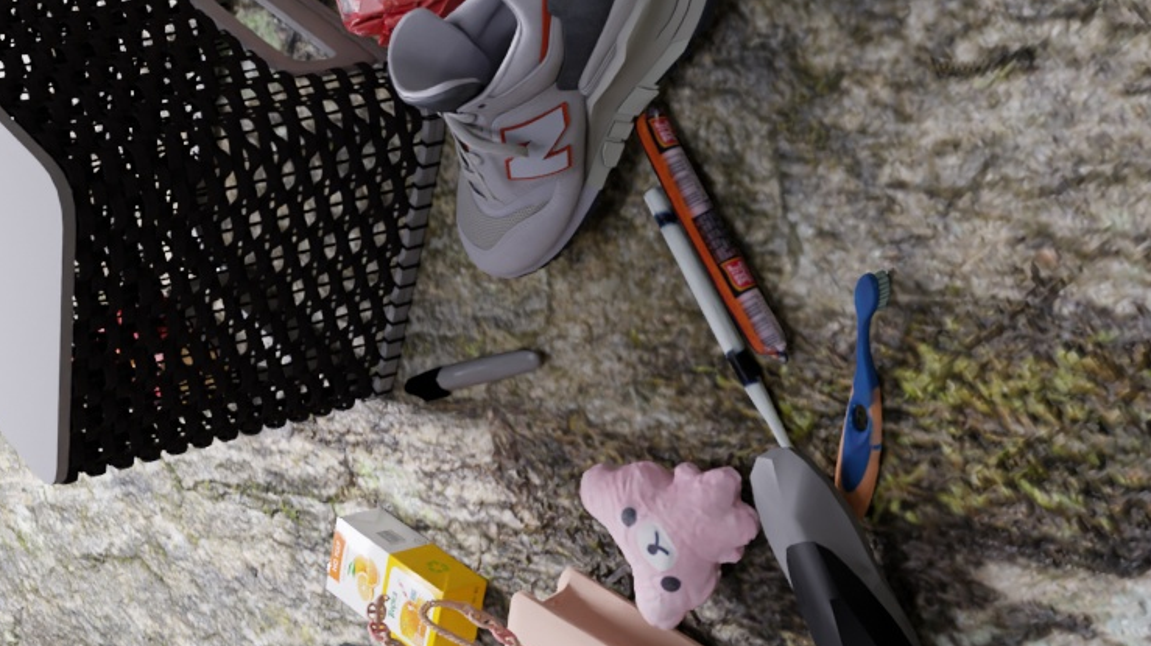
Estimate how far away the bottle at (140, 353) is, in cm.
114.6
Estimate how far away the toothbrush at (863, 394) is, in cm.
67.7
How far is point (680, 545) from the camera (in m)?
0.744
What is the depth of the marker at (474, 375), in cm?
90.1
